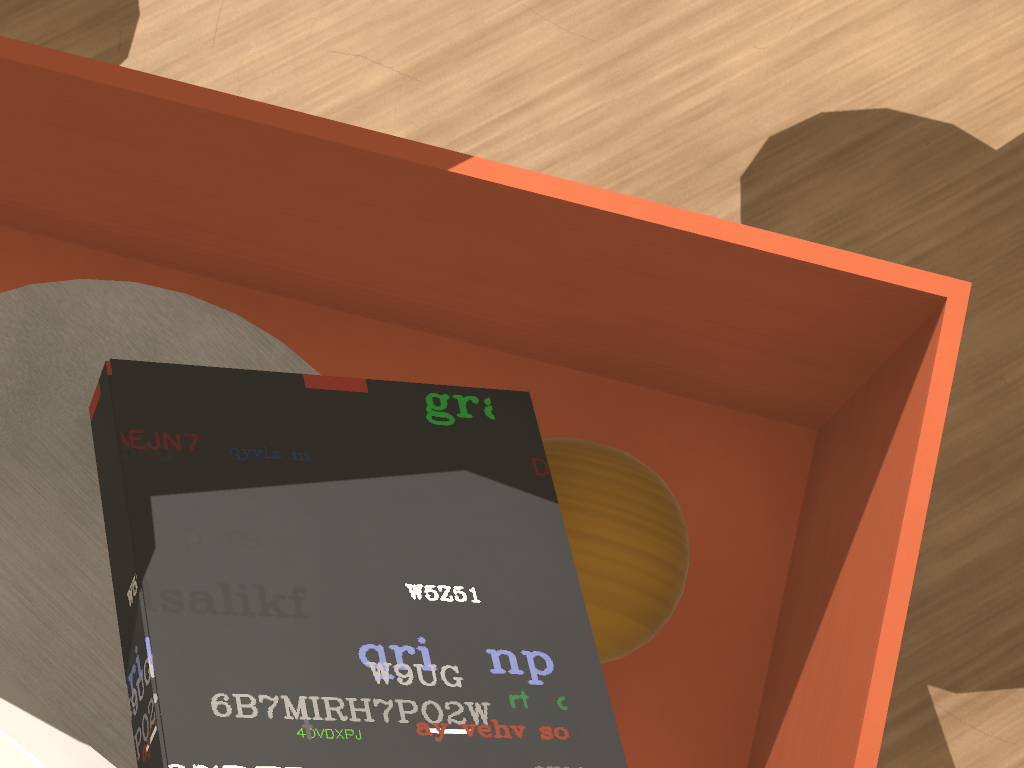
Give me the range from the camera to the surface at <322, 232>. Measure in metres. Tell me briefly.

0.856 meters, roughly.

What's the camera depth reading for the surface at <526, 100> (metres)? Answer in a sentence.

The depth is 0.962 meters.

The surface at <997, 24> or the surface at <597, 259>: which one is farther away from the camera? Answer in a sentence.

The surface at <997, 24> is more distant.

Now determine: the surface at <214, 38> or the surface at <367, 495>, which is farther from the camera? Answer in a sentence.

The surface at <214, 38> sits farther back.

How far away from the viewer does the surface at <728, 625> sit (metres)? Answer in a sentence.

The camera is 0.925 meters from the surface at <728, 625>.

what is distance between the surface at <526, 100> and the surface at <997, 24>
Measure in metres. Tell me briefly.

About 0.164 meters, straight-line.

